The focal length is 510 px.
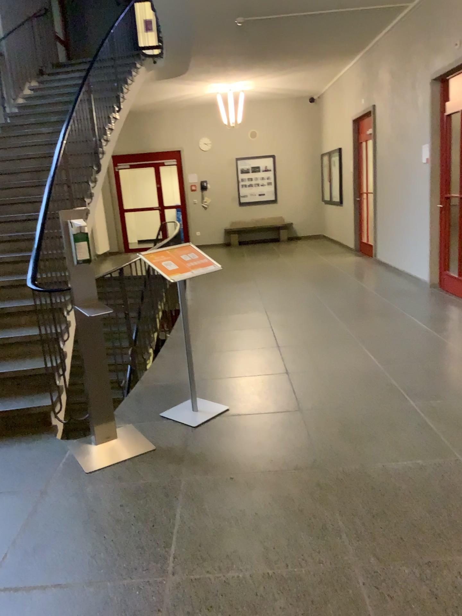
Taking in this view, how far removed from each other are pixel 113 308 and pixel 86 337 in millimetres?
1123

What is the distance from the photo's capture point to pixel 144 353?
4070 millimetres

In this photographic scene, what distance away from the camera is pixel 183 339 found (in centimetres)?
484

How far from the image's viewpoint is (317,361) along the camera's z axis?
4.09m

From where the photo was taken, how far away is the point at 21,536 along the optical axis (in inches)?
86.6

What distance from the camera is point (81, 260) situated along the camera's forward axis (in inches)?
110

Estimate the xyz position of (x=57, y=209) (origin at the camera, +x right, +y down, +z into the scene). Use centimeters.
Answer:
(-129, -69, 386)

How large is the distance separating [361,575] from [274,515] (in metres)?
0.46

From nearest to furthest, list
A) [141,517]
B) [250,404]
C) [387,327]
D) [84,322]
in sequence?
[141,517] → [84,322] → [250,404] → [387,327]

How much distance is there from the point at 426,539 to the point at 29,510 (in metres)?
1.74

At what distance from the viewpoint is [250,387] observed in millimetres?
3646

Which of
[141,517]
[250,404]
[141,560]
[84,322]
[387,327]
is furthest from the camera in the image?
[387,327]

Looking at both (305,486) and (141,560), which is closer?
(141,560)

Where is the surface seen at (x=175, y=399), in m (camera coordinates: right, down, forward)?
(-0.37, 0.68, 3.53)

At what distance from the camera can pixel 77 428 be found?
316 cm

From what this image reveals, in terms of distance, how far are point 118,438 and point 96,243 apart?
1141 millimetres

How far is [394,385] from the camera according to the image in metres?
3.49

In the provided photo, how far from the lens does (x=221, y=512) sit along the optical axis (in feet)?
7.37

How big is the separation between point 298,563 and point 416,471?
0.83 meters

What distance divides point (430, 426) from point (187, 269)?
5.37 ft

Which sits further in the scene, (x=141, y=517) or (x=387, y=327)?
(x=387, y=327)

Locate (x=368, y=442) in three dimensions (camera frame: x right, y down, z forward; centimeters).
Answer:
(74, 76, 275)
